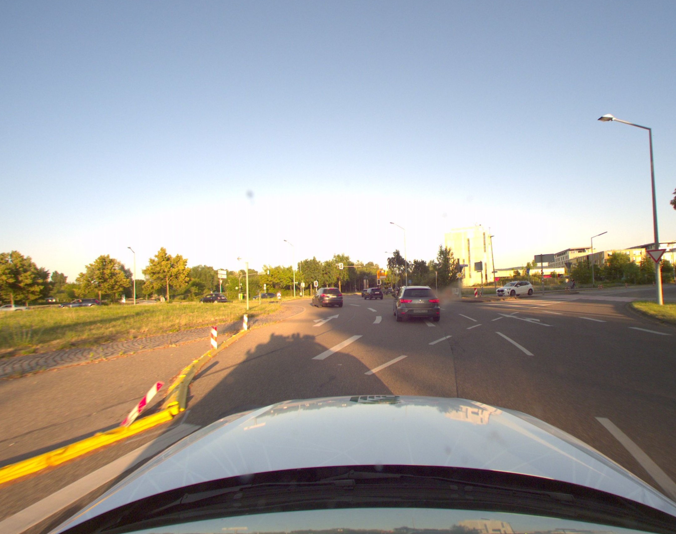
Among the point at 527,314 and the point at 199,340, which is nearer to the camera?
the point at 199,340

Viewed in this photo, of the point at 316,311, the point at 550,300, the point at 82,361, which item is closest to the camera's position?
the point at 82,361

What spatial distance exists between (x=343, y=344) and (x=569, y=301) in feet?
69.1

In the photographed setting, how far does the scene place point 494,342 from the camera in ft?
22.9

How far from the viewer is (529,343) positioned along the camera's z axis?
22.0 ft

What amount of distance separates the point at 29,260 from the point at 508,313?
78072mm

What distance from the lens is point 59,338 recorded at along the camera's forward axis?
345 inches

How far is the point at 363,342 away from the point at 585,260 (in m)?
69.0

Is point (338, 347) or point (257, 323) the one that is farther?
point (257, 323)

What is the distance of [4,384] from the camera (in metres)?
5.47

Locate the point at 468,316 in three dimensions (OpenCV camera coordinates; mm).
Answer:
(5858, 2170, 12868)

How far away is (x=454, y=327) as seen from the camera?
9599 mm

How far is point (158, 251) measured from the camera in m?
60.7

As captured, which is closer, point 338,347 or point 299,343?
point 338,347

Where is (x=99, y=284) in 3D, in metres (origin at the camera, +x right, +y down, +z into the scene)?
(-40.74, 3.07, 57.68)

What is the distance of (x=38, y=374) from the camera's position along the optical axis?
6003mm

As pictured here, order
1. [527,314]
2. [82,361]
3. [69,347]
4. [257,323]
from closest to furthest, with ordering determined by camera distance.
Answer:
1. [82,361]
2. [69,347]
3. [257,323]
4. [527,314]

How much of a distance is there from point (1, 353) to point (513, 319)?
14.8m

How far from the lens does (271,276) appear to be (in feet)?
254

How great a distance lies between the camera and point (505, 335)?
7.75m

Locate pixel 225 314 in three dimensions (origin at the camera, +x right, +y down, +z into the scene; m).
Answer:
(-4.95, 2.15, 14.30)

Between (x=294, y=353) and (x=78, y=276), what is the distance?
6596 cm

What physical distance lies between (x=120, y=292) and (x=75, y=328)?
63.9 meters
